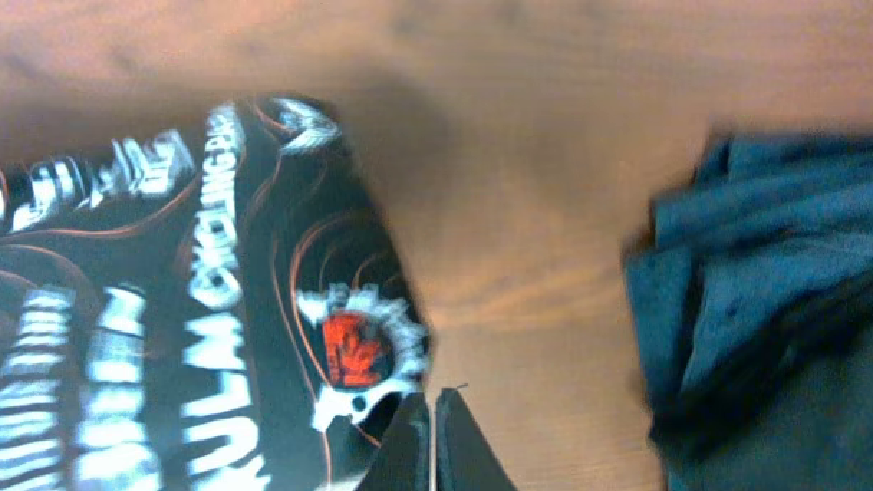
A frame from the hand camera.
[request] Looking at this frame, should the TCP go left to align with the navy cloth at (778,316)?
[reply] no
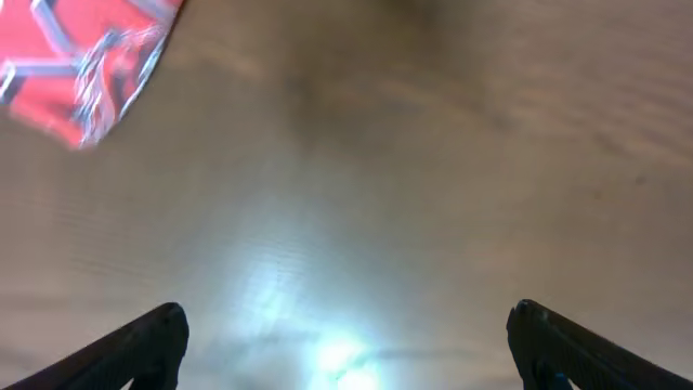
[request] Looking at this frame, should the TCP go left to align with the tee at (75,54)?
[reply] yes
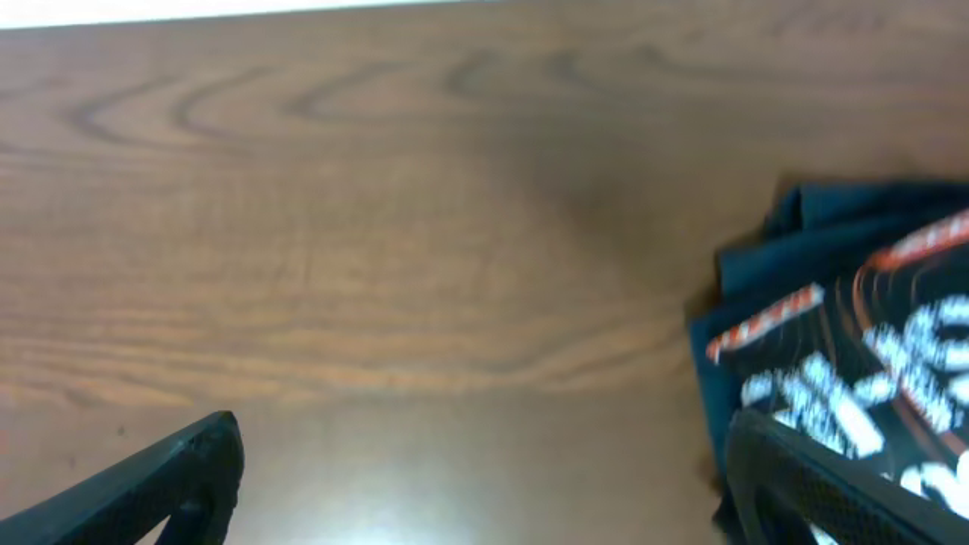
[request] Looking at this frame, should the TCP go left to align with the jersey at (848,348)?
[reply] no
